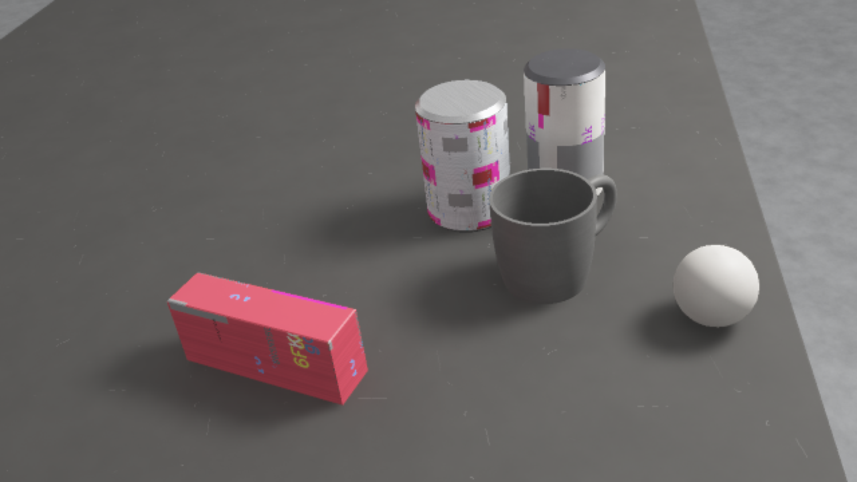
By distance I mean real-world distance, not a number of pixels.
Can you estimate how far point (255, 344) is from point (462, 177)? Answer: about 22.0 cm
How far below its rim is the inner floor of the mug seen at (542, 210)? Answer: about 7.4 cm
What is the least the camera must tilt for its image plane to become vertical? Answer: about 35°
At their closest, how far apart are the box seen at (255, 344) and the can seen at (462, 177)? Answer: about 17.2 cm
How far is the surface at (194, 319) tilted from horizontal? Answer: about 90°
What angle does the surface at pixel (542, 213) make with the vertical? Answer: about 4°
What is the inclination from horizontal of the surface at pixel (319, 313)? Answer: about 0°
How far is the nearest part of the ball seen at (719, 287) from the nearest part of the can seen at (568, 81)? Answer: about 14.1 cm
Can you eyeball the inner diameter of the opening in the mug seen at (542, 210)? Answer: about 7.3 cm
